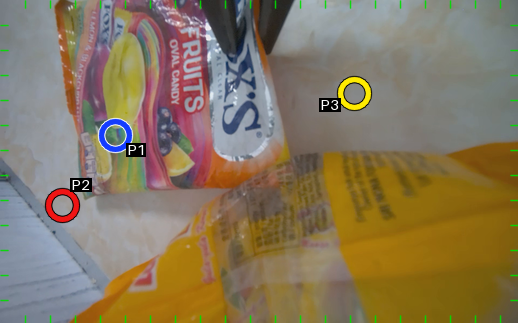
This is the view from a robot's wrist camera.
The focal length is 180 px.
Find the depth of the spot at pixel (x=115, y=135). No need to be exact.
The camera is 0.12 metres from the spot at pixel (x=115, y=135).
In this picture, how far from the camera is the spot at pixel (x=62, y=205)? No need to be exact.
0.16 metres from the camera.
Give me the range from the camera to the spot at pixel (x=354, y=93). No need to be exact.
Looks like 0.09 metres.
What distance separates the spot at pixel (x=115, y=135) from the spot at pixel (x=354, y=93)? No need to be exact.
Somewhere around 0.14 metres.
